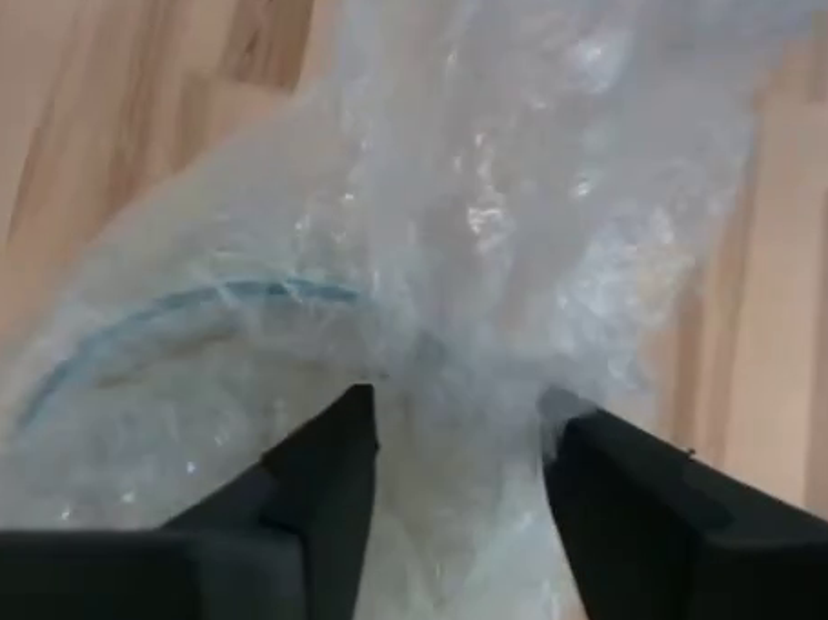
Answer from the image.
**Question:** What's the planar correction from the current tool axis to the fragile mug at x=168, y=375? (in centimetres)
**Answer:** It's 9.2 cm left and 3.3 cm down.

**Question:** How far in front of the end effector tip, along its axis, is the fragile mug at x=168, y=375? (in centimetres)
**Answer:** It's 8.5 cm.

